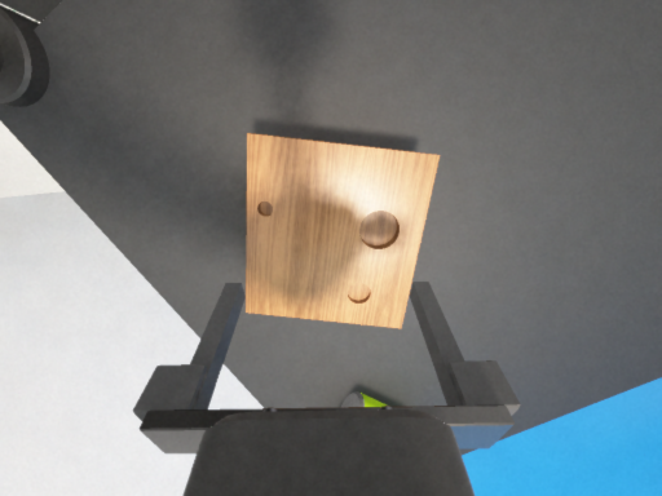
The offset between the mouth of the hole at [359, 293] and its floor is 0.7 cm.
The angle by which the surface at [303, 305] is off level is 0°.
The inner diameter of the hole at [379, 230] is 3.6 cm.
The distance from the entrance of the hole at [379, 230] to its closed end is 1.2 cm.
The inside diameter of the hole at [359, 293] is 2.3 cm.
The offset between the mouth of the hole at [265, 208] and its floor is 0.9 cm.
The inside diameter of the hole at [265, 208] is 1.4 cm.
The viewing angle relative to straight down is 18°.
